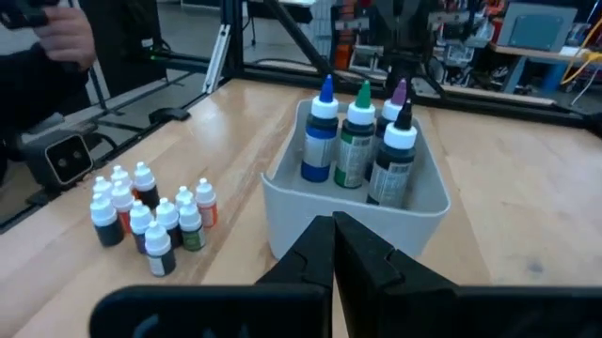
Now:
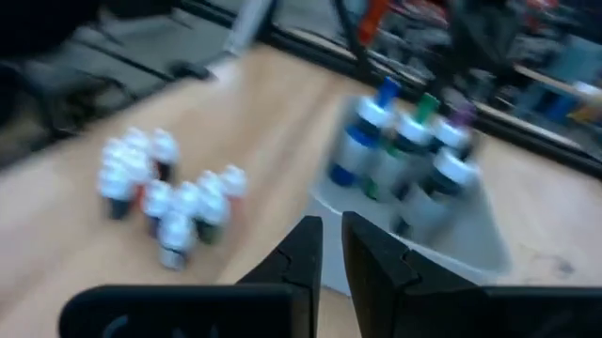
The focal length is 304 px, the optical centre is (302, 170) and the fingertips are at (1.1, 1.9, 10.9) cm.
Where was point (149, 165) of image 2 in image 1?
[130, 193]
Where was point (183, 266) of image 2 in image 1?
[171, 272]
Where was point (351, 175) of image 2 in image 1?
[320, 170]
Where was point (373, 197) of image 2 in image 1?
[345, 185]
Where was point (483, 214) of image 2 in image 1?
[429, 170]
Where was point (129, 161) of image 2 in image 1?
[113, 193]
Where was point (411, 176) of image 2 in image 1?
[370, 156]
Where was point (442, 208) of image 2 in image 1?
[402, 177]
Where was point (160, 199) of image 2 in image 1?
[141, 216]
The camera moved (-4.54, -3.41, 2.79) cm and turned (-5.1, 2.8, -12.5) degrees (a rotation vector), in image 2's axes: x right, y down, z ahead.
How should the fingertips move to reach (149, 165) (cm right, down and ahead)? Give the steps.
Same point in image 1: (130, 193)
Lens distortion: small
Corrected for the turn = (130, 193) rotated by (5.1, -2.8, 12.5) degrees = (111, 126)
Shift in y = 126 - 165 = -39 px
Pixels from centre = 126 - 170 = -44 px
Depth = (focal length * move down - pixels from centre * move ahead) / shift = (304 * (-3.41) - (-44) * 2.79) / (-39) = (-1036.64 - (-122.76)) / (-39) = -913.88 / (-39) = 23.4 cm
Right of the camera = (x - centre x) * depth / focal length = (149 - 302) * 23.4 / 304 = -11.8 cm
Down from the camera = (y - centre y) * depth / focal length = (165 - 170) * 23.4 / 304 = -0.4 cm
Offset = (right, down, depth) - fingertips = (-11.8, -0.4, 23.4) - (1.1, 1.9, 10.9) = (-12.9, -2.3, 12.5) cm
Between the fingers? no
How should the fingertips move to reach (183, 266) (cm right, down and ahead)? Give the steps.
Same point in image 1: (171, 272)
Lens distortion: small
Corrected for the turn = (171, 272) rotated by (5.1, -2.8, 12.5) degrees = (140, 213)
Shift in y = 213 - 266 = -53 px
Pixels from centre = 213 - 170 = 43 px
Depth = (focal length * move down - pixels from centre * move ahead) / shift = (304 * (-3.41) - 43 * 2.79) / (-53) = (-1036.64 - 119.97) / (-53) = -1156.61 / (-53) = 21.8 cm
Right of the camera = (x - centre x) * depth / focal length = (183 - 302) * 21.8 / 304 = -8.5 cm
Down from the camera = (y - centre y) * depth / focal length = (266 - 170) * 21.8 / 304 = 6.9 cm
Offset = (right, down, depth) - fingertips = (-8.5, 6.9, 21.8) - (1.1, 1.9, 10.9) = (-9.6, 5.0, 10.9) cm
Between the fingers? no
